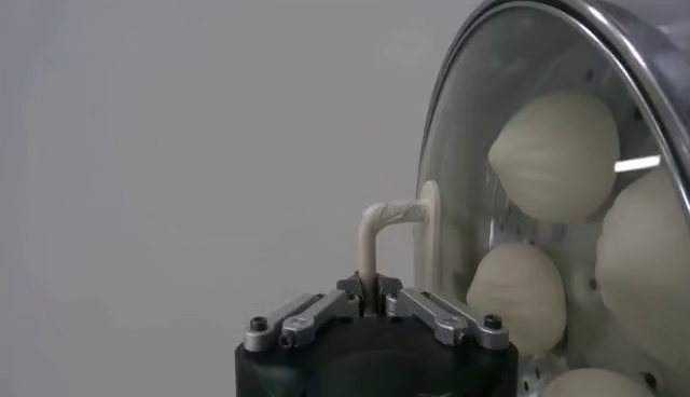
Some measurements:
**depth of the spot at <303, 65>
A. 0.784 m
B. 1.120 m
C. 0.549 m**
C

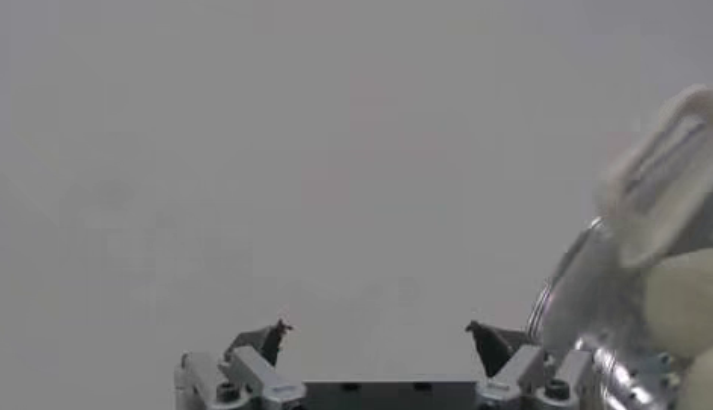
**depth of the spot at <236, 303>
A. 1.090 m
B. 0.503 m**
B

